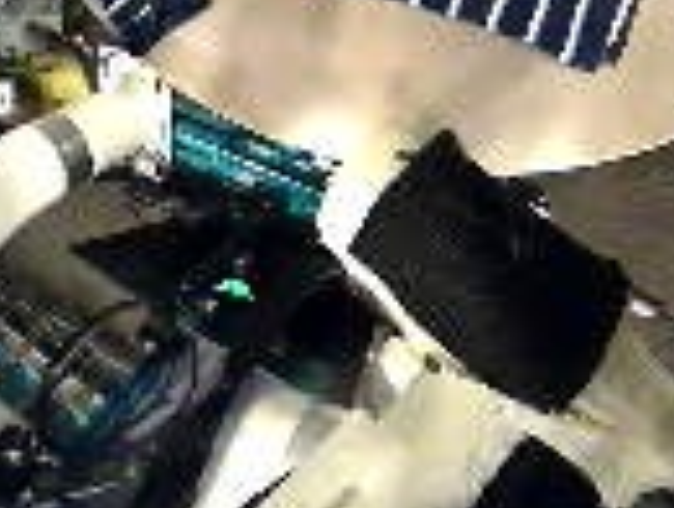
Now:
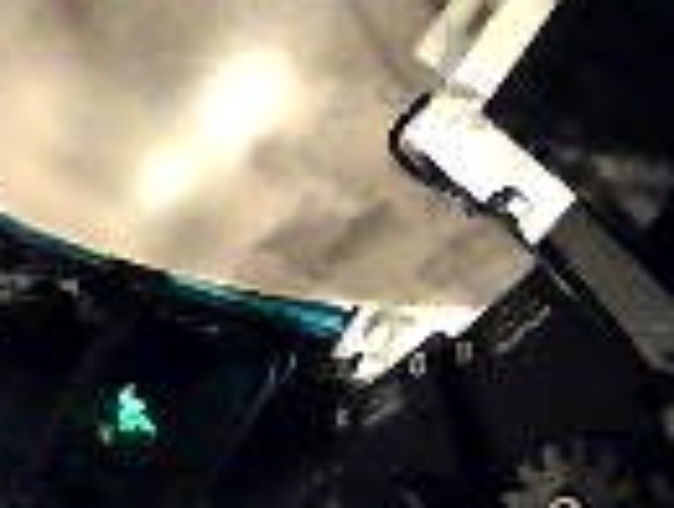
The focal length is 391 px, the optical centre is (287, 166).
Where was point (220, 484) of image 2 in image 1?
[293, 321]
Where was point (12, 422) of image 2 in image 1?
[167, 274]
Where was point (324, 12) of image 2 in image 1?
[397, 51]
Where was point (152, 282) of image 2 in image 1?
[281, 201]
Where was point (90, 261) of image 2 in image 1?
[242, 187]
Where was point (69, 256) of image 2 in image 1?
[227, 184]
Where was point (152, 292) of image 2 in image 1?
[278, 209]
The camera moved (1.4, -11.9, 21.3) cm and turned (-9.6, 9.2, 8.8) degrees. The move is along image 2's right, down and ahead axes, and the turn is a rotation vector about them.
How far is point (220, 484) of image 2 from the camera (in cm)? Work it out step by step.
Same point in image 1: (293, 321)
Lens distortion: too large to triangulate
Depth ≈ 23.4 cm
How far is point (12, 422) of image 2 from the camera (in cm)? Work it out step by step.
Same point in image 1: (167, 274)
Lens distortion: too large to triangulate
Depth ≈ 23.1 cm
